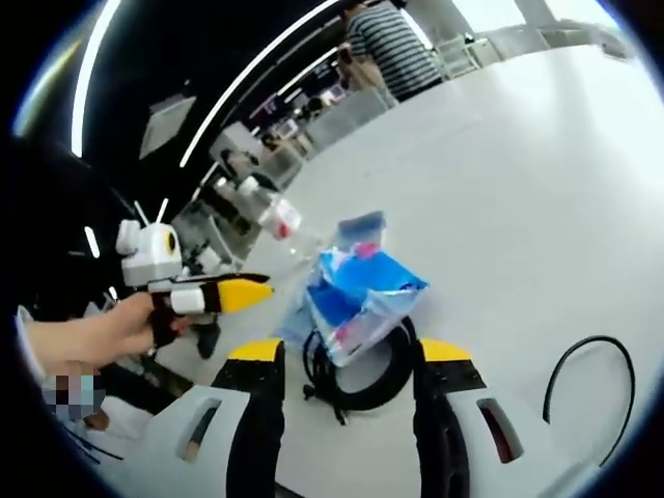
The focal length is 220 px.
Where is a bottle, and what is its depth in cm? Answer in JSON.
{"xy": [273, 212], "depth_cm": 32.7}
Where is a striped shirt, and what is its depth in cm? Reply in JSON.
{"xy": [397, 62], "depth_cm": 96.1}
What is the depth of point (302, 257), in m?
0.396
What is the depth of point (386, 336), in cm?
19.3
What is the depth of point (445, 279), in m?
0.198
